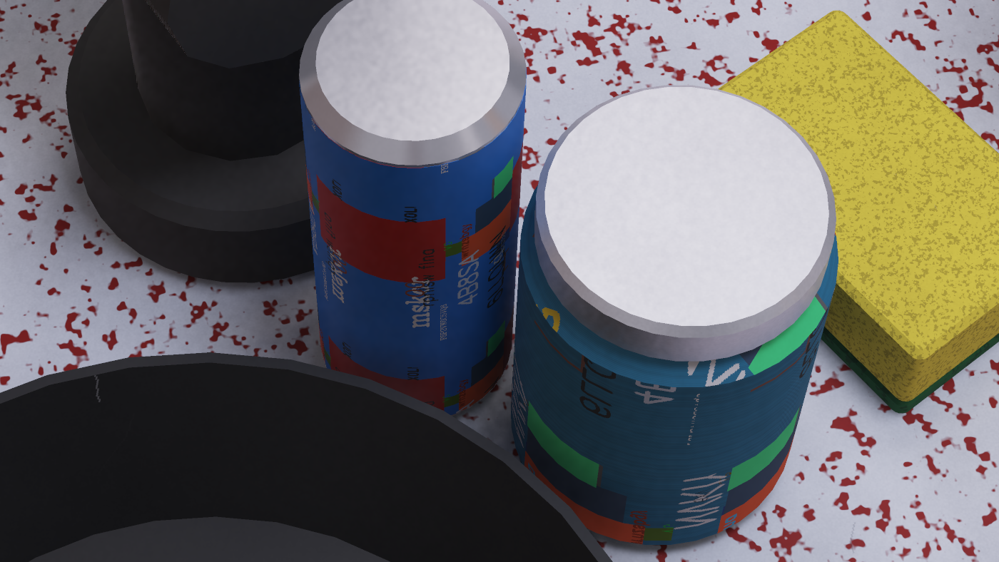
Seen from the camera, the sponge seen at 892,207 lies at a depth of 67.0 centimeters.
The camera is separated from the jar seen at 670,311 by 55.9 centimeters.
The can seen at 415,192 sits 56.7 centimeters from the camera.
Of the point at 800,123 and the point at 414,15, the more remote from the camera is the point at 800,123.
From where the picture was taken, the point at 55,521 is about 64.0 centimeters away.
